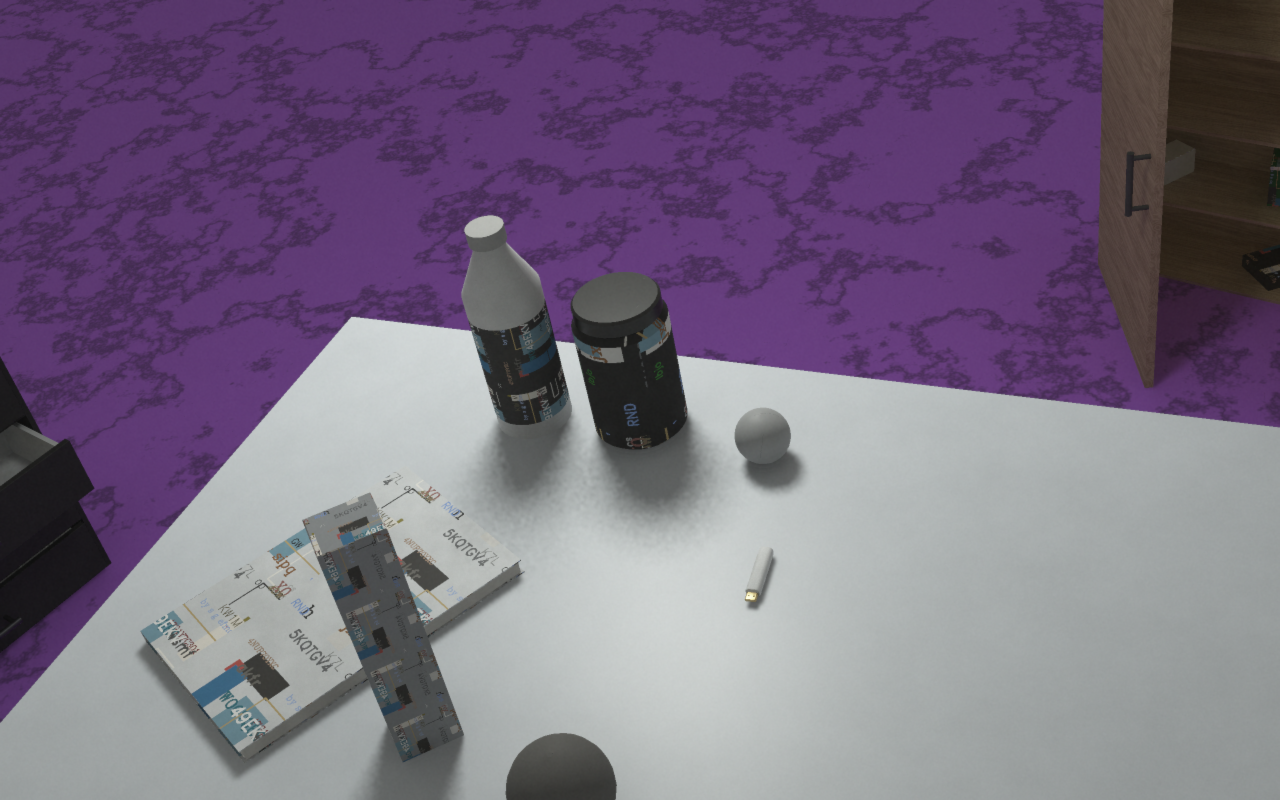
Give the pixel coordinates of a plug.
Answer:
(759, 574)

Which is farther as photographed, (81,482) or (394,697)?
(81,482)

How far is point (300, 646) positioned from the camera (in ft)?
3.542

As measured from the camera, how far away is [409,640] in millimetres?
944

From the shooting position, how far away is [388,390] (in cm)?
132.3

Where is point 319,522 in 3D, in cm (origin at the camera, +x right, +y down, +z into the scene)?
(-19.0, 7.3, 90.5)

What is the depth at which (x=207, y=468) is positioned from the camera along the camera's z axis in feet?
9.247

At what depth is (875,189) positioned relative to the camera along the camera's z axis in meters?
3.175

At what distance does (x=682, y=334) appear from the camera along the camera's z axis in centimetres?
289.4

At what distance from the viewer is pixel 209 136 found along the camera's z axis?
3899 mm

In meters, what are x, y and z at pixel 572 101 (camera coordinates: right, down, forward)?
(-0.164, -0.725, 3.712)

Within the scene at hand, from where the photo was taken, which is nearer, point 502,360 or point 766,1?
point 502,360

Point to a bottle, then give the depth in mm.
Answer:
(513, 335), 1174 mm

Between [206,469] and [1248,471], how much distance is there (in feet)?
6.996

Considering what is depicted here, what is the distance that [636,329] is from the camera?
113.2 centimetres

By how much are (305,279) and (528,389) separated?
2.179 meters

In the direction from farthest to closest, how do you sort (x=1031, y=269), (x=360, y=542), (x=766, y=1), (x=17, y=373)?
(x=766, y=1), (x=17, y=373), (x=1031, y=269), (x=360, y=542)

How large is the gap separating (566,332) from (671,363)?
1.803 m

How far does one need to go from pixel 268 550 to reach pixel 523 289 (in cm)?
28.4
